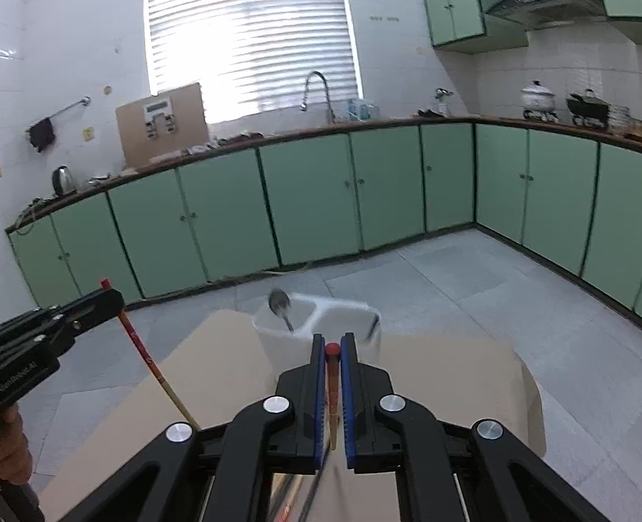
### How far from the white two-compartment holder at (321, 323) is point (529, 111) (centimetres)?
Close to 195.5 centimetres.

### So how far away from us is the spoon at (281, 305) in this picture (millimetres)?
That's 411 millimetres.

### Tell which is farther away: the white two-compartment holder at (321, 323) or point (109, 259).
Point (109, 259) is farther.

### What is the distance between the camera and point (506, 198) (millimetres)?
Depth: 1673 millimetres.

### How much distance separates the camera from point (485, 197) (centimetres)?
Its depth is about 188.2 centimetres.

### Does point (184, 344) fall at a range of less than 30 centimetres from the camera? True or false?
False.

